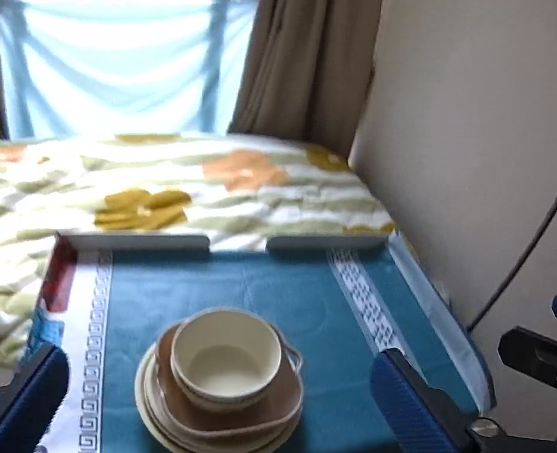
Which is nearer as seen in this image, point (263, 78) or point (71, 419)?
point (71, 419)

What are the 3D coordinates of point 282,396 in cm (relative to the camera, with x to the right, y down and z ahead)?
(0.8, 16.8, 33.3)

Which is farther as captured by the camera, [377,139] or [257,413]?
[377,139]

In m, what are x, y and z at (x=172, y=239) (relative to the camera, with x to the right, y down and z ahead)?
(-0.174, 0.021, 0.580)

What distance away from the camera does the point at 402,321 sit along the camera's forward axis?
56.2 centimetres

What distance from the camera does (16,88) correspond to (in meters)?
1.21

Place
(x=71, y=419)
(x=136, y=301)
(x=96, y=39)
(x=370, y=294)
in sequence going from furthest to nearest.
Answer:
(x=96, y=39) > (x=370, y=294) > (x=136, y=301) > (x=71, y=419)

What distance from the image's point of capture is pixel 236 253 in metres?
0.61

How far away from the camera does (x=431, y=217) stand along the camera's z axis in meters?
1.10

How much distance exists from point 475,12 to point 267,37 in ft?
2.64

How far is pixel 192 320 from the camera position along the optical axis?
351mm

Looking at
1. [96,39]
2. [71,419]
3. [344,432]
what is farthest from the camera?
[96,39]

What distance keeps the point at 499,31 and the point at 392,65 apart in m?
0.52

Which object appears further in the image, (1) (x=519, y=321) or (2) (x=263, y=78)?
(2) (x=263, y=78)

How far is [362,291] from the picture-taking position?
60.4cm

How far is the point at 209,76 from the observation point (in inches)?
58.61

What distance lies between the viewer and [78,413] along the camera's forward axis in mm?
321

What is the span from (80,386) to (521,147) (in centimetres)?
101.6

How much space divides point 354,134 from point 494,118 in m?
0.76

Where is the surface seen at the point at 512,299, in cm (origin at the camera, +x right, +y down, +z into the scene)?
(60.4, 17.0, 77.2)

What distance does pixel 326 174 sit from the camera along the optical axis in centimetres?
130.8

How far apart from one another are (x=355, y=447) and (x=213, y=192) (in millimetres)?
839

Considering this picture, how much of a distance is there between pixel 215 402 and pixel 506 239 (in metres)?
0.84
